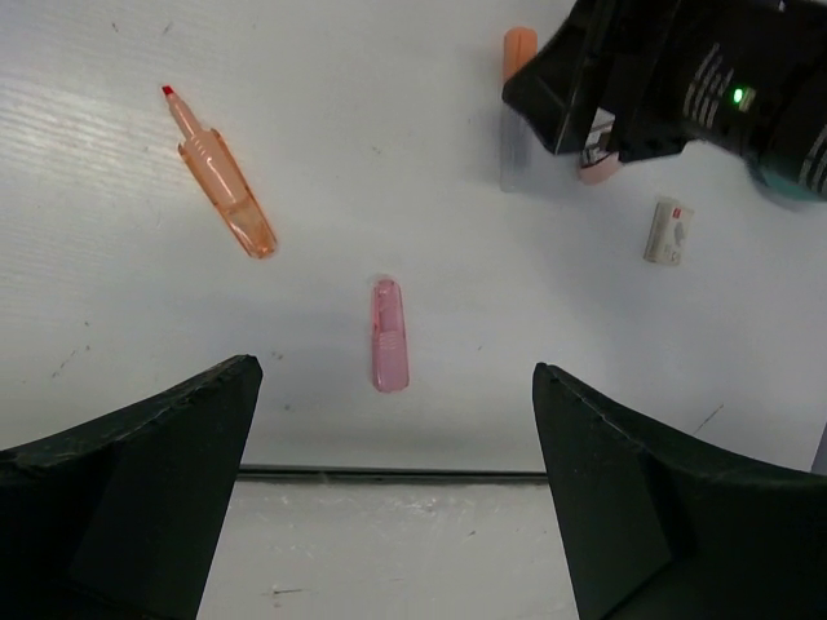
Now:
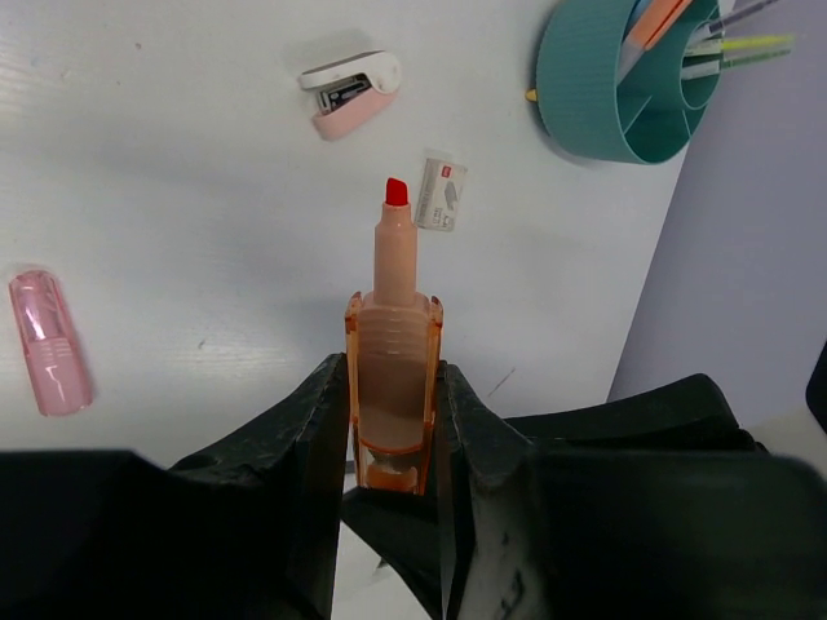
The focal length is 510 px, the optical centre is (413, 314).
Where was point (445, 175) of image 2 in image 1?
[675, 216]
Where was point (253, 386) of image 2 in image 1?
[511, 390]
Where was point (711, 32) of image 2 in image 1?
out of view
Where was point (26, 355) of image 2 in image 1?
[373, 343]
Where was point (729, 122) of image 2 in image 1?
out of view
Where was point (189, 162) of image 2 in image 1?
[490, 203]
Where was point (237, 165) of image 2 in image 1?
[520, 207]
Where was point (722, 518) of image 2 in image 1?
on the gripper
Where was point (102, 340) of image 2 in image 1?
[418, 337]
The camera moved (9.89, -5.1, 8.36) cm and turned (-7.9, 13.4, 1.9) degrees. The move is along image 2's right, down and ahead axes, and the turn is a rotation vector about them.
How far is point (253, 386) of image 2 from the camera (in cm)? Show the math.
Same point in image 1: (511, 390)
Lens distortion: small
With the camera's turn undone = (511, 390) rotated by (7.9, -13.4, -1.9) degrees = (391, 317)
Parallax in x = 391 - 253 = 138 px
Pixels from centre = 391 - 413 = -22 px
Depth = (focal length * move right - pixels from centre * move ahead) / parallax = (510 * 9.89 - (-22) * 8.36) / 138 = (5043.9 - (-183.92)) / 138 = 5227.82 / 138 = 37.9 cm
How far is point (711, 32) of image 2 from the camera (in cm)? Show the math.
Same point in image 1: out of view, so can't triangulate
Estimated depth ≈ 37.0 cm
